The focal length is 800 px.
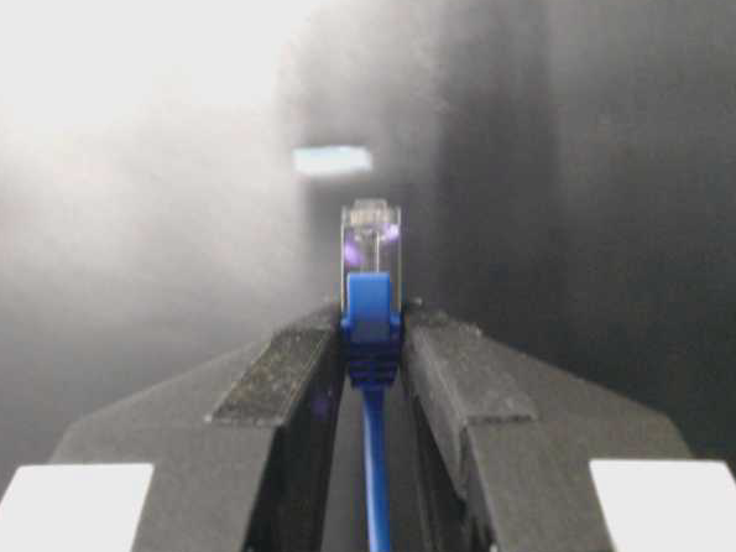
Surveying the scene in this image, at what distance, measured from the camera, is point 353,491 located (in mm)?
178

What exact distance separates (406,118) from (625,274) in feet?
0.213

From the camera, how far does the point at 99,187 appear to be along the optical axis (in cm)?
20.1

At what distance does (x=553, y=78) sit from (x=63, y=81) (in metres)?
0.125

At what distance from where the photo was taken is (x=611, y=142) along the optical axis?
0.196 m

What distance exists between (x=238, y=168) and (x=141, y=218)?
0.087 ft

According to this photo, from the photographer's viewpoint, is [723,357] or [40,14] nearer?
[723,357]

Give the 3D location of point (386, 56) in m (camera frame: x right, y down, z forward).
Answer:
(0.005, -0.056, 0.205)

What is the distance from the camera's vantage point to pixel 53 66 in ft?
0.689

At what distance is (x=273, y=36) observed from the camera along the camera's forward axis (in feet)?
0.684

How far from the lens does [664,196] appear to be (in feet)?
0.629

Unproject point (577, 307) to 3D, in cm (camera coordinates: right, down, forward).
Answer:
(4.8, 0.7, 18.6)

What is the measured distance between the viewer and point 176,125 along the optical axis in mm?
204

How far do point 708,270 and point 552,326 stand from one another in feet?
0.126

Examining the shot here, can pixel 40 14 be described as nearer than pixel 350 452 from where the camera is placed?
No

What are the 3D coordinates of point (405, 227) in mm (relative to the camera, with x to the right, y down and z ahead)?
(9, -12, 193)

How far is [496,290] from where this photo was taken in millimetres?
188

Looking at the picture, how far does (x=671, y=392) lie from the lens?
180 mm

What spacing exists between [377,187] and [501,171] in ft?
0.099

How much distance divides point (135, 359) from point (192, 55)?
8.0 cm
